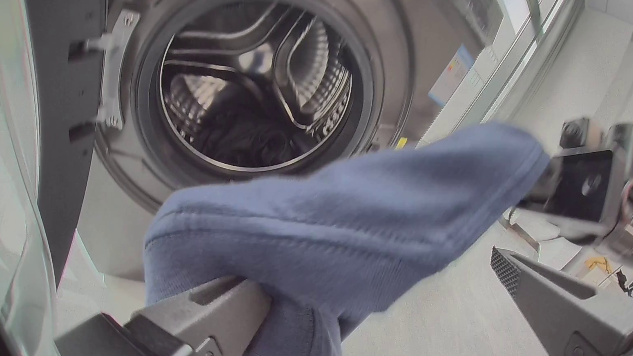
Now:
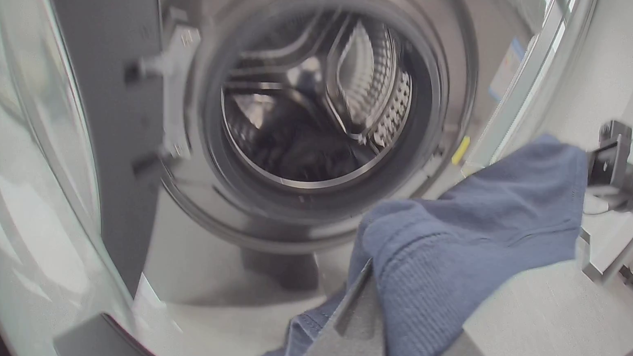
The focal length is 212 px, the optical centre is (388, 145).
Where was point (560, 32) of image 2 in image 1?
[530, 50]
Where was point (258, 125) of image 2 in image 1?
[206, 106]
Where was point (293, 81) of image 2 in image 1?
[244, 67]
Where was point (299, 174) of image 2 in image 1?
[231, 157]
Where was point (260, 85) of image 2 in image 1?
[211, 67]
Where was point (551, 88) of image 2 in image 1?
[513, 103]
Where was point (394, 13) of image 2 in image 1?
[325, 8]
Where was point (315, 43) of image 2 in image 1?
[268, 31]
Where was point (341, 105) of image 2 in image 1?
[290, 95]
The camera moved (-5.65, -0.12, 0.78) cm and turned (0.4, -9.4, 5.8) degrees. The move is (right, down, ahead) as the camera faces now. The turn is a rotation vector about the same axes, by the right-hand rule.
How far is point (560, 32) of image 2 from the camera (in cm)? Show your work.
Match in image 1: (530, 50)
Lens distortion: too large to triangulate
Estimated depth ≈ 156.5 cm
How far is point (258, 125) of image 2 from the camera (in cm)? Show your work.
Match in image 1: (206, 106)
Lens distortion: too large to triangulate
Estimated depth ≈ 46.4 cm
